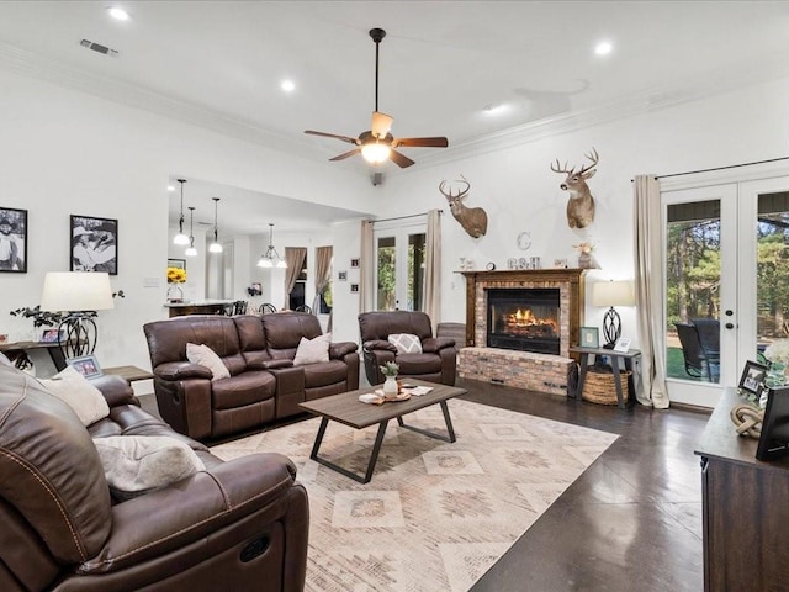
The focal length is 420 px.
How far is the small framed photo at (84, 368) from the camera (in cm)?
344.1
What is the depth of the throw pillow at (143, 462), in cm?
133.4
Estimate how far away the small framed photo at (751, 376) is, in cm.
218.0
